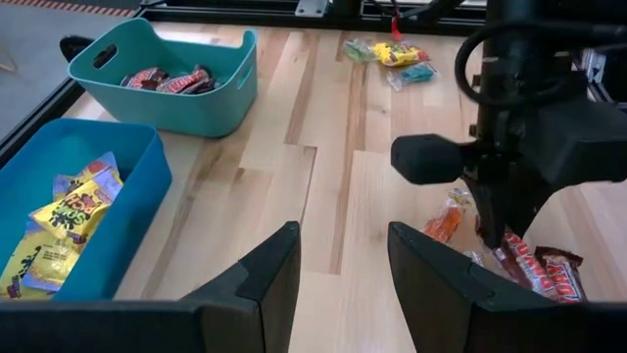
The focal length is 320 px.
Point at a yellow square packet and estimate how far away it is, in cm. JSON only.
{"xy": [71, 217], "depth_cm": 27.3}
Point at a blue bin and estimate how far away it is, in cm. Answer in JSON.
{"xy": [71, 141], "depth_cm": 34.3}
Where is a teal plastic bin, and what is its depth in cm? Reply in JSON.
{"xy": [206, 114], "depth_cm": 35.3}
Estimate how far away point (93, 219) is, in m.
0.276
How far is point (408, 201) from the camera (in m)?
0.335
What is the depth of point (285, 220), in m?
0.326
